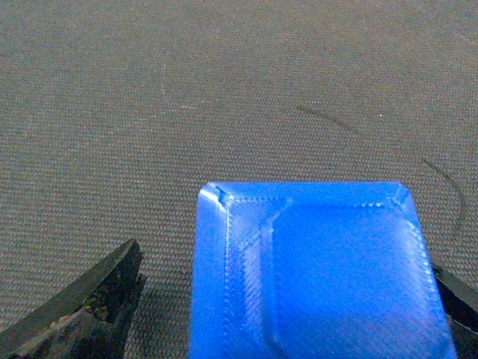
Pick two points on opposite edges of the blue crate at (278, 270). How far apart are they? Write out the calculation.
Actual size ~ 5.2 cm
Endpoints: (193, 270), (432, 270)
Size in pixels = 432 - 193 = 239 px
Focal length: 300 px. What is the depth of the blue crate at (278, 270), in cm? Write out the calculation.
Distance = focal length * actual size / size in pixels = 300 * 5.2 / 239 = 6.5 cm
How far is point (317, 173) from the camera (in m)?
0.142
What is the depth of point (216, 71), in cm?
17.6
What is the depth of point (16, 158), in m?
0.144
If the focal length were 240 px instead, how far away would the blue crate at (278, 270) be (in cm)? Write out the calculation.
Distance = focal length * actual size / size in pixels = 240 * 5.2 / 239 = 5.2 cm
